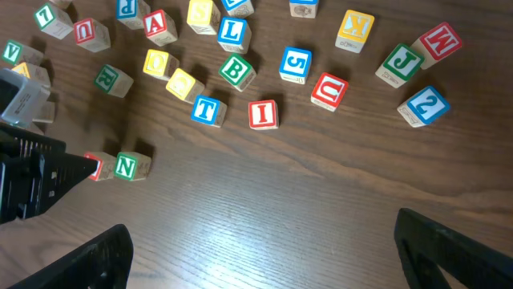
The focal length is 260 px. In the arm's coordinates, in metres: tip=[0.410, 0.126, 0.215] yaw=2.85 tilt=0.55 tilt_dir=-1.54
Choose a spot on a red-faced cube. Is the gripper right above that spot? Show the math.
Red-faced cube: at (264, 120)
Where the gripper would land: (290, 188)
Gap right in the picture: about -0.025 m
Gap up in the picture: about 0.076 m
Picture right, in the arm's axes = (cos(yaw), sin(yaw)) = (cos(2.85), sin(2.85)) = (-0.958, 0.287)
Picture up, in the arm's axes = (-sin(yaw), cos(yaw)) = (-0.287, -0.958)
Move = gap right * picture right + gap up * picture up = -0.025 * (-0.958, 0.287) + 0.076 * (-0.287, -0.958) = (0.002, -0.080) m
Goal = tip + move = (0.410, 0.126) + (0.002, -0.080) = (0.412, 0.046) m
Distance to move = sqrt(0.002^2 + (-0.080)^2) = 0.080 m
Lined up (within 0.02 m)? 0.080 >= 0.02, so no
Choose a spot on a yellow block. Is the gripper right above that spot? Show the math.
Yellow block: at (358, 21)
Where the gripper would land: (290, 188)
Gap right in the picture: about 0.076 m
Gap up in the picture: about 0.177 m
Picture right, in the arm's axes = (cos(yaw), sin(yaw)) = (cos(2.85), sin(2.85)) = (-0.958, 0.287)
Picture up, in the arm's axes = (-sin(yaw), cos(yaw)) = (-0.287, -0.958)
Move = gap right * picture right + gap up * picture up = 0.076 * (-0.958, 0.287) + 0.177 * (-0.287, -0.958) = (-0.124, -0.148) m
Goal = tip + move = (0.410, 0.126) + (-0.124, -0.148) = (0.286, -0.022) m
Distance to move = sqrt((-0.124)^2 + (-0.148)^2) = 0.193 m
Lined up (within 0.02 m)? 0.193 >= 0.02, so no
